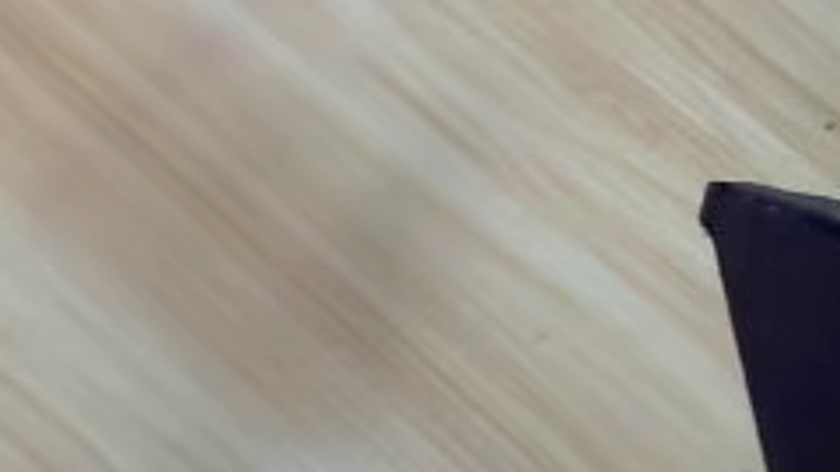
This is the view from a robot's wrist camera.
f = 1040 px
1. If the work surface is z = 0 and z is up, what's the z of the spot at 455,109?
0.000 m
